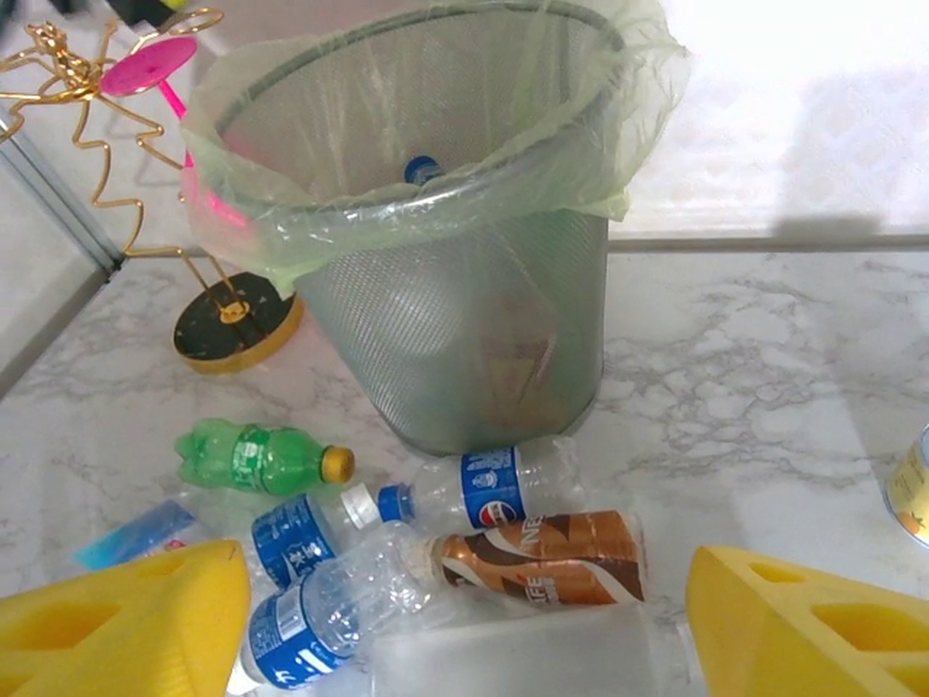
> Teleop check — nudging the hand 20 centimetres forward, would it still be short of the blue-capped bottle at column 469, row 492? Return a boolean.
true
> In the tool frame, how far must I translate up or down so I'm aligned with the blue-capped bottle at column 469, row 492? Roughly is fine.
19 centimetres down
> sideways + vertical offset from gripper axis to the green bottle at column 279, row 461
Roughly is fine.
16 centimetres left / 20 centimetres down
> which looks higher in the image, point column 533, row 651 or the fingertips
the fingertips
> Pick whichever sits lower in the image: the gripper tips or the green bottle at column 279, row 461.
the gripper tips
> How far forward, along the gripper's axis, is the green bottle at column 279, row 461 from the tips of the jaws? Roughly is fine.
32 centimetres
